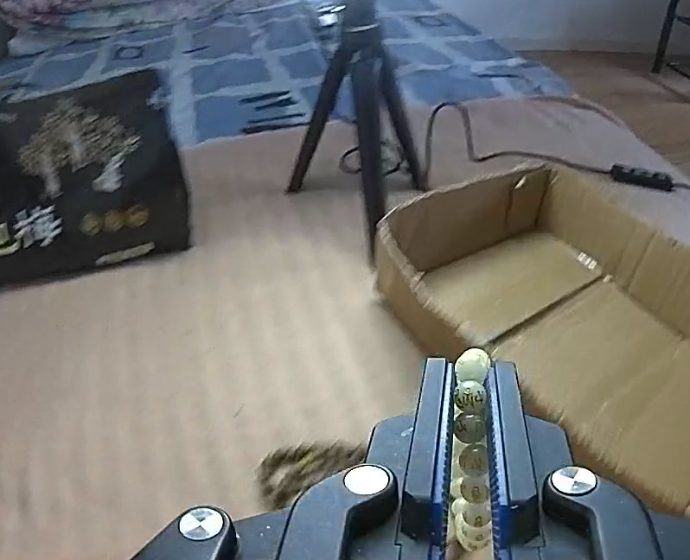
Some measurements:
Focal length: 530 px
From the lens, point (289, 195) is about 47.7 centimetres away.
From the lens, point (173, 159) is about 37.9 centimetres away.
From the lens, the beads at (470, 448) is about 11.5 centimetres away.
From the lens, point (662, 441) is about 26.5 centimetres away.
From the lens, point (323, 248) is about 42.2 centimetres away.
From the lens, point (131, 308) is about 37.4 centimetres away.
